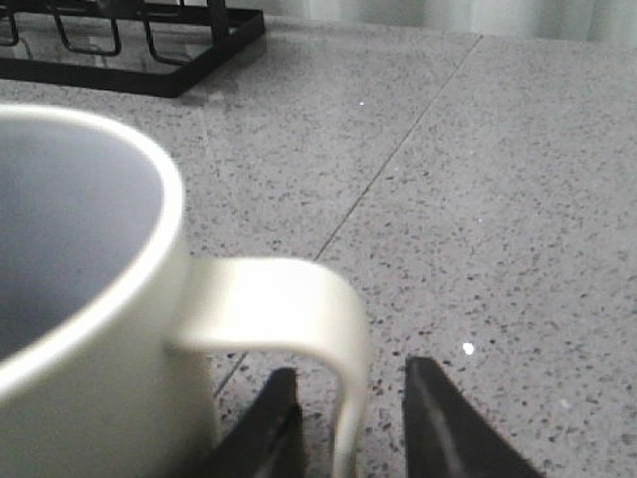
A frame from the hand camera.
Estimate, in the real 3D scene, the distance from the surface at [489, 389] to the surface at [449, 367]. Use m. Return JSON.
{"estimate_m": 0.013}
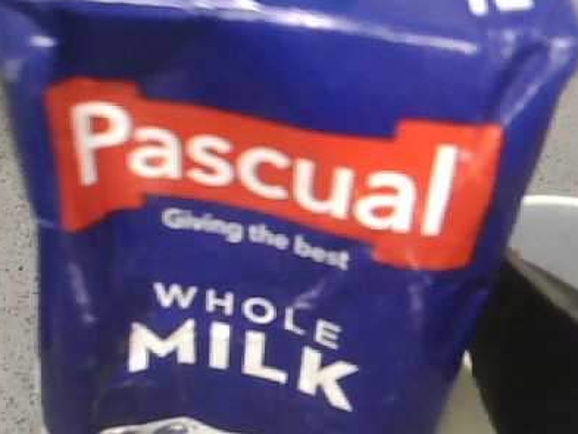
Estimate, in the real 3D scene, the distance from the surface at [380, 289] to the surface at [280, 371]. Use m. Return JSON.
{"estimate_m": 0.024}
